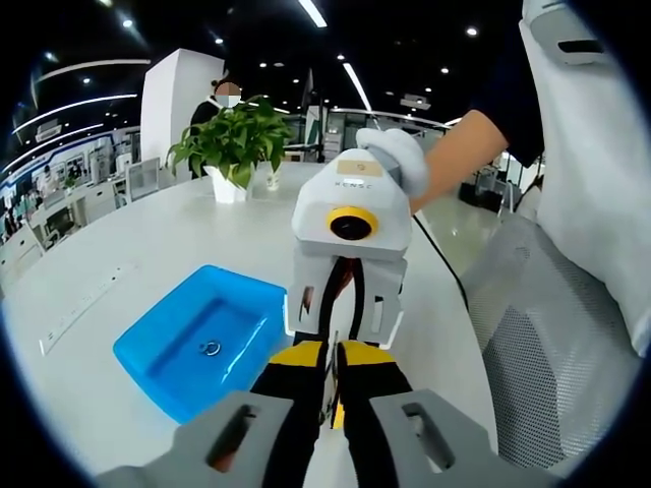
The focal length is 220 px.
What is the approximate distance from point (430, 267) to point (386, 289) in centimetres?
26.9

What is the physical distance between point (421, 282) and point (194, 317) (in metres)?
0.34

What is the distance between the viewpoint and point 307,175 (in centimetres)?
115.2

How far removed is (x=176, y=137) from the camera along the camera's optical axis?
2.08 meters

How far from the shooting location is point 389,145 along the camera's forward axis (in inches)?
4.63

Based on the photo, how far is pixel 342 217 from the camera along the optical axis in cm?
11.1

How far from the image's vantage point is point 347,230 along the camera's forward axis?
0.389 ft

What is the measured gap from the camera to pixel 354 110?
5054 mm

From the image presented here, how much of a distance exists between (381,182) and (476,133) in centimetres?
20.0

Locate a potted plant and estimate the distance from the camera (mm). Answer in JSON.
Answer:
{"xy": [237, 141], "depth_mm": 454}

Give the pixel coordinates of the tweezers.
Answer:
[330, 382]

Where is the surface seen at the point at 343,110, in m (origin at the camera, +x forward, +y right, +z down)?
(5.086, 0.378, -3.745)

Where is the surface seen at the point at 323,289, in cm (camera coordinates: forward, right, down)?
(15.0, -0.4, 3.1)

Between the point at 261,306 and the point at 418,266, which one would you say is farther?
the point at 418,266

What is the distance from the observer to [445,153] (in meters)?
0.20

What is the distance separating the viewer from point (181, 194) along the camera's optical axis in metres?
0.75

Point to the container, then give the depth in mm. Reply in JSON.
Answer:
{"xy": [194, 345], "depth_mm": 186}

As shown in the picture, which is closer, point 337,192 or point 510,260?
point 337,192

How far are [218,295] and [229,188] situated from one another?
18.28 inches

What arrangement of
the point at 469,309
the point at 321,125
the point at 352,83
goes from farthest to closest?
the point at 352,83 > the point at 321,125 > the point at 469,309
